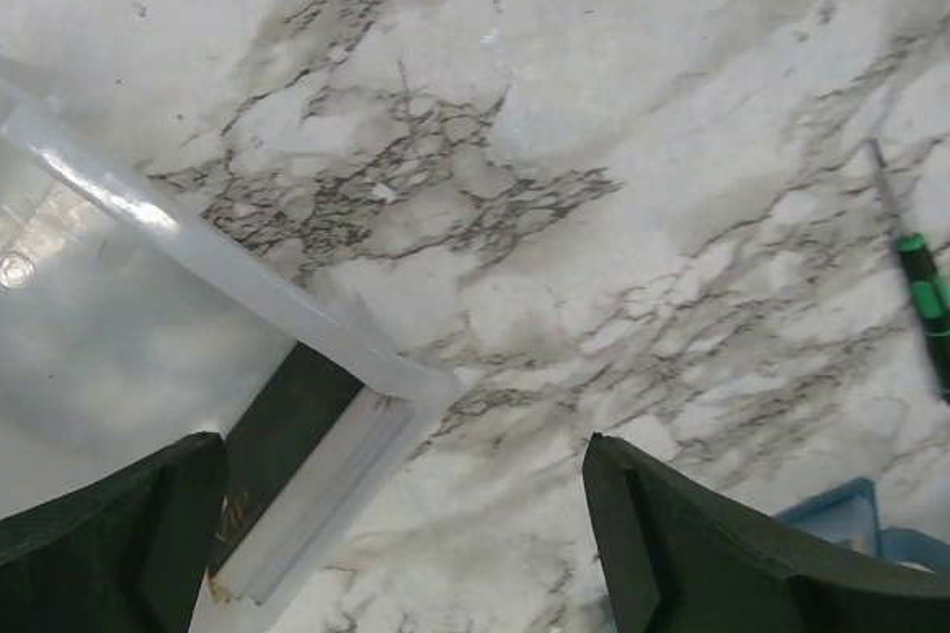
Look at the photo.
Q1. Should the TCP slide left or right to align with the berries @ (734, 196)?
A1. no berries visible

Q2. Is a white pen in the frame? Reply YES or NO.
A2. NO

